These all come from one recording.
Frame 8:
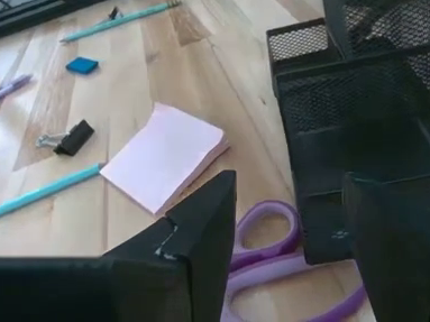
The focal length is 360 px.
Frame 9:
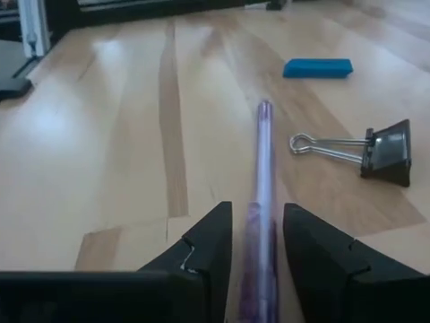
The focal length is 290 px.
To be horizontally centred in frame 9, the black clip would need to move left.
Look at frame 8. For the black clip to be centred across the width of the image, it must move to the right.
